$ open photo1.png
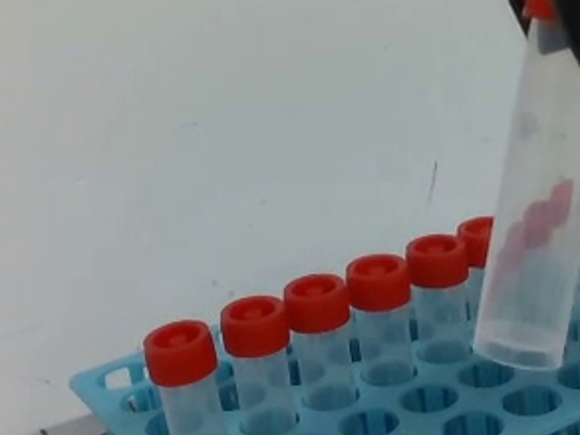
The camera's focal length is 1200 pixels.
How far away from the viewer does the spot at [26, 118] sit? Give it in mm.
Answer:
659
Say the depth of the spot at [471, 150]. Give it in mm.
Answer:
799
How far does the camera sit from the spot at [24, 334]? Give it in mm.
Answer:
688
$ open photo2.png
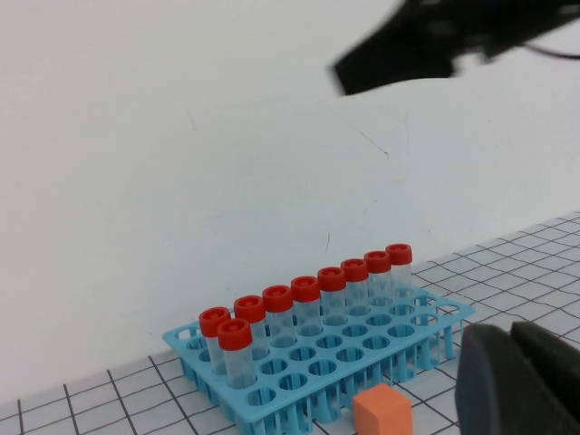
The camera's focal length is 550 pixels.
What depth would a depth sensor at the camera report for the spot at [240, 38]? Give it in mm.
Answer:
667
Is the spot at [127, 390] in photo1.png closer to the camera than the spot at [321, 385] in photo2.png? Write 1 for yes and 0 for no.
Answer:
0
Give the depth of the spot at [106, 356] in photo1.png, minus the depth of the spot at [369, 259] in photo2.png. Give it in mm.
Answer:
110
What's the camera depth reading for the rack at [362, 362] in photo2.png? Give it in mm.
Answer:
509
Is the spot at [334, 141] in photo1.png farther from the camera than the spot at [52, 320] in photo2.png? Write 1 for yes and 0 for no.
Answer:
1
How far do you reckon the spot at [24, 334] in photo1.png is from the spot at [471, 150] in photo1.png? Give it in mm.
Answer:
310
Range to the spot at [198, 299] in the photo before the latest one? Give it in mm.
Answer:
732
